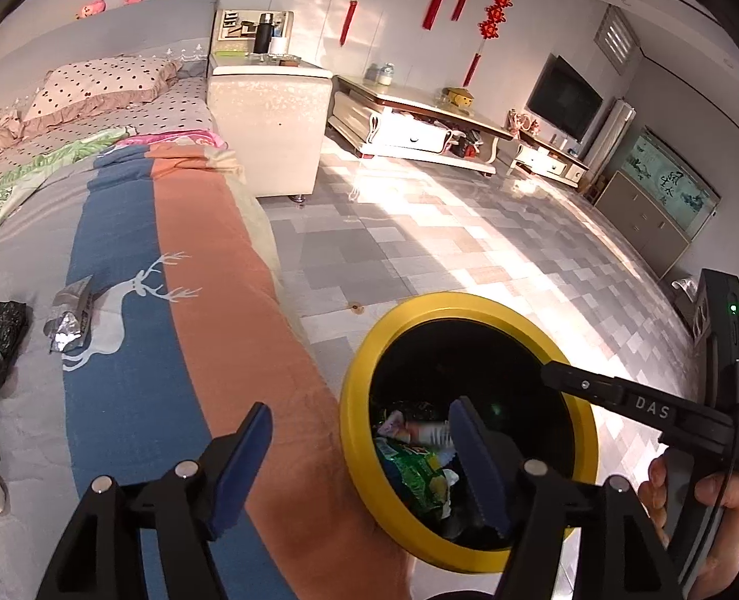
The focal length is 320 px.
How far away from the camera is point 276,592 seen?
129mm

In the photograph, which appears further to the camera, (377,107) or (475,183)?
(475,183)

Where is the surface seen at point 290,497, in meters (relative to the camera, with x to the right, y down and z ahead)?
(-0.054, 0.136, 0.182)

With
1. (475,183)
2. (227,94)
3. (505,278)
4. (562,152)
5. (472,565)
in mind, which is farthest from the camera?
(562,152)

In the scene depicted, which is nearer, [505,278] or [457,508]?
[457,508]

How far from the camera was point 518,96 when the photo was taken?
2.604 metres

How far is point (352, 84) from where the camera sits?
177.1 centimetres

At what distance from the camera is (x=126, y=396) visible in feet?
0.614

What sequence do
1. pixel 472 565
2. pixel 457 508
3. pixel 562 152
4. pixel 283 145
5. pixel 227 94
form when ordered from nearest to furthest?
pixel 472 565 → pixel 457 508 → pixel 227 94 → pixel 283 145 → pixel 562 152

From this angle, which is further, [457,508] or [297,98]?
[297,98]

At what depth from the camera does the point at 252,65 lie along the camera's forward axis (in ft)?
2.742

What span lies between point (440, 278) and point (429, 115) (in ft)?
4.163

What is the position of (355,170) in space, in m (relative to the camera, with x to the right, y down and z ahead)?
(-0.080, -0.767, 1.748)

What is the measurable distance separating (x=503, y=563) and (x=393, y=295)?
3.215 ft

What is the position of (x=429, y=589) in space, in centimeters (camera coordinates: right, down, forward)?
(15.0, 66.9, 49.2)

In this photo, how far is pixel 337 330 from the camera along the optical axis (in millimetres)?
940

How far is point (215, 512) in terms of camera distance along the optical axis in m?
0.056

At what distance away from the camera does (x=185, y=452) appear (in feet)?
0.583

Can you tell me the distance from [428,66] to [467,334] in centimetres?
269.1

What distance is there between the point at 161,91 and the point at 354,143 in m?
1.242

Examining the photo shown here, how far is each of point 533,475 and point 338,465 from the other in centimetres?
18.1

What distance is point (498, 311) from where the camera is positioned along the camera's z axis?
336 millimetres

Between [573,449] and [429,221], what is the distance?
4.634ft
